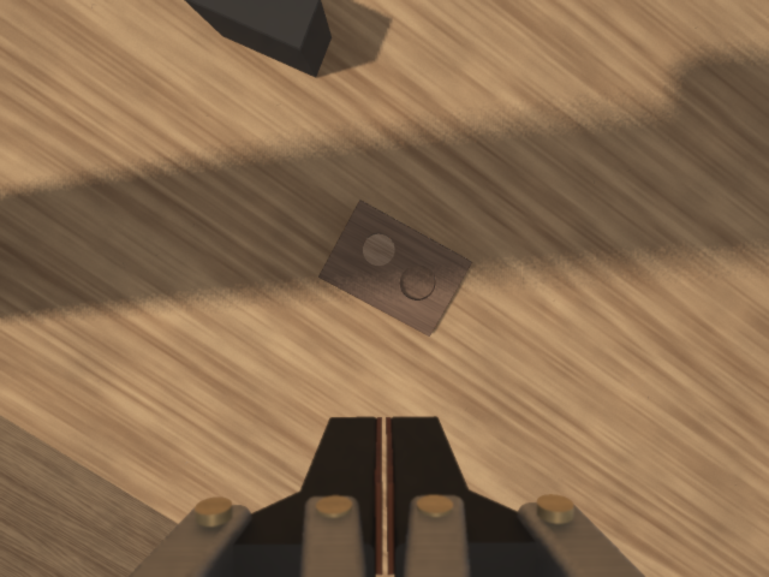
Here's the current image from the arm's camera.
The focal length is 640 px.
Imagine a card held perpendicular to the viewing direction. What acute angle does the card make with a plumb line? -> 80°.
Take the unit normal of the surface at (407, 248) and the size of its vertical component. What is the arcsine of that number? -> 90°.
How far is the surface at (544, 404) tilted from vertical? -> 90°.
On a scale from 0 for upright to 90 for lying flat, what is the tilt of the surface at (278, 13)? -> 90°.
